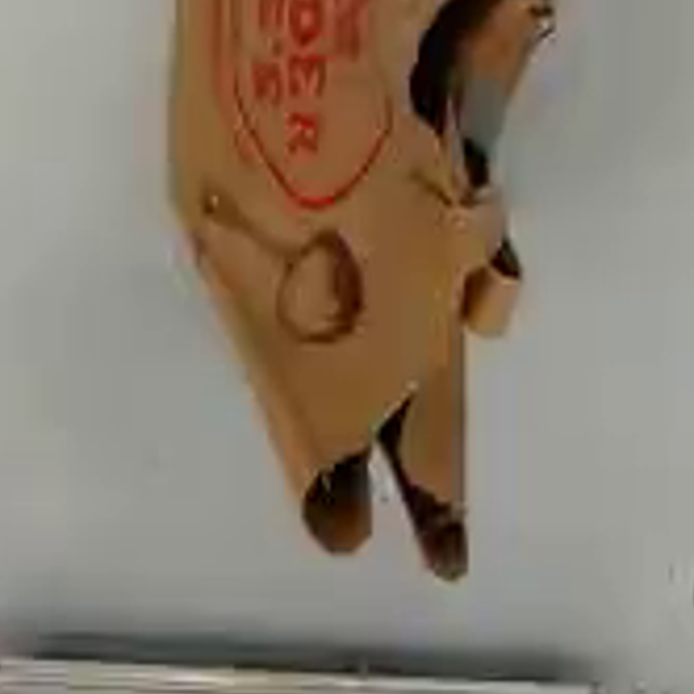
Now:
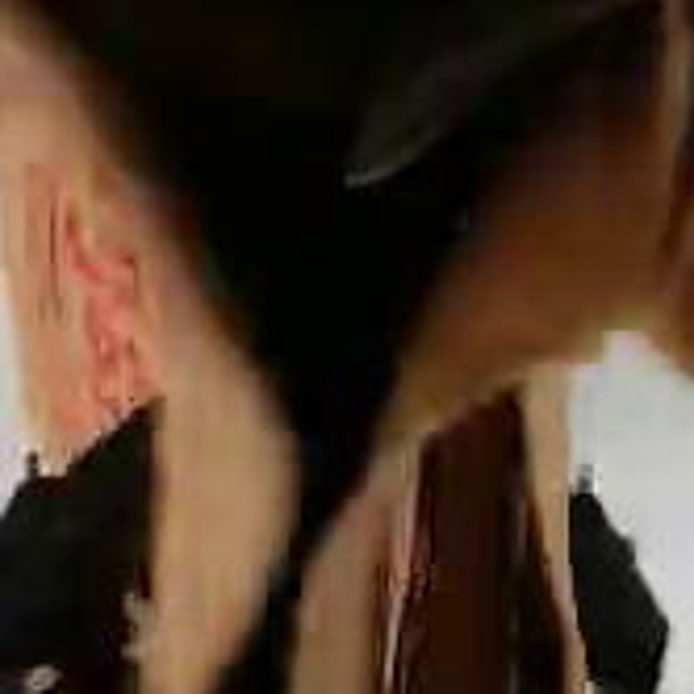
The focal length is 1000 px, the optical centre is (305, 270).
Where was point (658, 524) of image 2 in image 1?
[584, 253]
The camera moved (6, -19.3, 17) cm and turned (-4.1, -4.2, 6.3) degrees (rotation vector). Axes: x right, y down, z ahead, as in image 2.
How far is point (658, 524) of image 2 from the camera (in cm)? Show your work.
Match in image 1: (584, 253)
Lens distortion: small
Corrected for the turn = (584, 253) rotated by (4.1, 4.2, -6.3) degrees = (659, 145)
Parallax in y = 145 - 524 = -379 px
Pixels from centre = 145 - 270 = -125 px
Depth = (focal length × move down - pixels from centre × move ahead) / parallax = (1000 × (-19.3) - (-125) × 17) / (-379) = (-19300 - (-2125)) / (-379) = -17175 / (-379) = 45.3 cm
